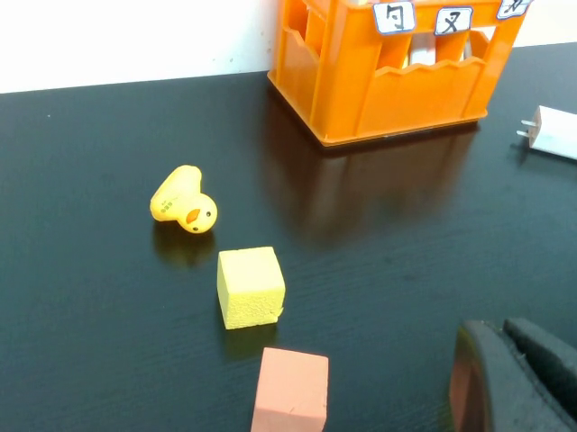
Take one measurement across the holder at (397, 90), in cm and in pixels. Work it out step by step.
Real span ≈ 23.2 cm
Edge pixels: (268, 73), (500, 73)
Span in the image = 500 - 268 = 232 px
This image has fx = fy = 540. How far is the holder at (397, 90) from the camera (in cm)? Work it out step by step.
Distance from the camera = focal length * real span / span in the image = 540 * 23.2 / 232 = 54.0 cm
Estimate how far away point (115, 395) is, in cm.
30.4
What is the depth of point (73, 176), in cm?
43.6
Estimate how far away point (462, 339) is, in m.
0.107
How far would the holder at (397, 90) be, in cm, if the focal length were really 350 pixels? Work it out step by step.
Distance from the camera = focal length * real span / span in the image = 350 * 23.2 / 232 = 35.0 cm
